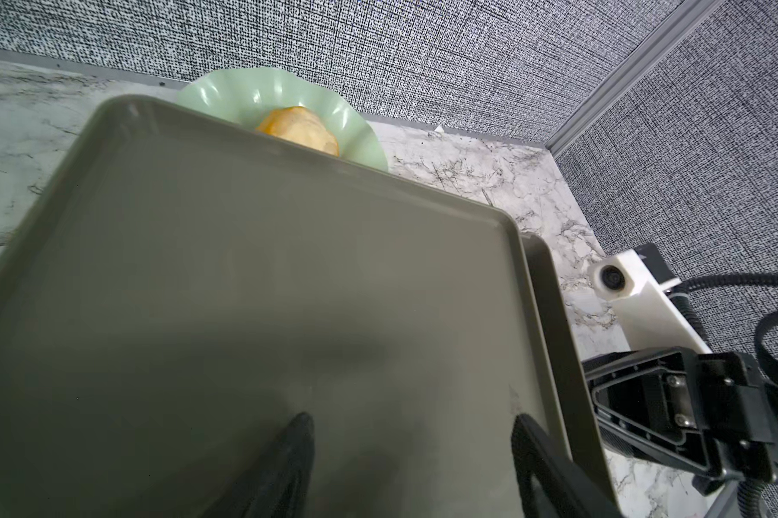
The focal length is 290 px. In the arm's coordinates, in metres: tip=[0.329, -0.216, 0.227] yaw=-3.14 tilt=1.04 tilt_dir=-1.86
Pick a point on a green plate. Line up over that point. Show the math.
Green plate: at (217, 94)
Going straight down, the gripper lands at: (375, 426)
Error right in the picture: about -0.146 m
Error up in the picture: about 0.299 m
Picture right, in the arm's axes = (cos(yaw), sin(yaw)) = (cos(-3.14), sin(-3.14)) = (-1.000, -0.002)
Picture up, in the arm's axes = (-sin(yaw), cos(yaw)) = (0.002, -1.000)
Move = error right * picture right + error up * picture up = -0.146 * (-1.000, -0.002) + 0.299 * (0.002, -1.000) = (0.147, -0.299) m
New position = tip + move = (0.329, -0.216) + (0.147, -0.299) = (0.476, -0.515) m
Length of the move = sqrt(0.147^2 + (-0.299)^2) = 0.333 m
Lined up to begin with (within 0.02 m)? 0.333 >= 0.02, so no
